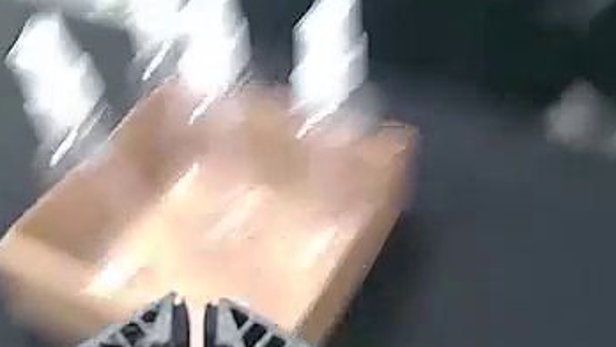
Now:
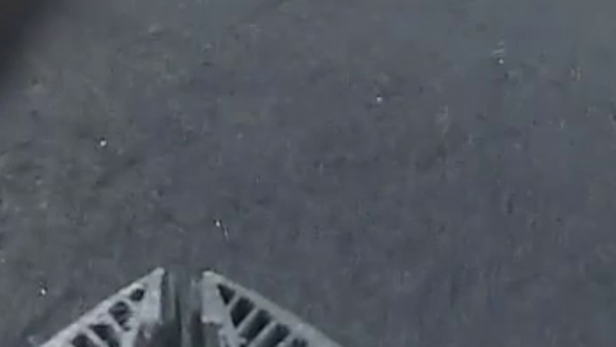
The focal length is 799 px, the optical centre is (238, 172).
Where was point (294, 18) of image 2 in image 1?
[567, 332]
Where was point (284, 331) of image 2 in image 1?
on the gripper
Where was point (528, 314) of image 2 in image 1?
out of view
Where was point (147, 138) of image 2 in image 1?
out of view
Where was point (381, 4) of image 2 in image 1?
out of view
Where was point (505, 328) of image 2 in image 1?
out of view
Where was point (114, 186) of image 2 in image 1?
out of view
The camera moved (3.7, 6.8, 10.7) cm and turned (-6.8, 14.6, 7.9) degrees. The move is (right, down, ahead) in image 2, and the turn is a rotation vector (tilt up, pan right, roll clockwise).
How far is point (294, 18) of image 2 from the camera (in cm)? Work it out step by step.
In image 1: (567, 332)
Lens distortion: small
Corrected for the turn = (567, 332) rotated by (6.8, -14.6, -7.9) degrees = (356, 198)
Shift in y = 198 - 18 = 180 px
Pixels from centre = 198 - 172 = 26 px
Depth = (focal length · move down - pixels from centre · move ahead) / shift = (799 · 6.8 - 26 · 10.7) / 180 = (5433.2 - 278.2) / 180 = 5155 / 180 = 28.6 cm
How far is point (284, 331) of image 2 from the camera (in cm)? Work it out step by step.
In image 1: it moves with the camera, so can't triangulate
Depth ≈ 11.6 cm
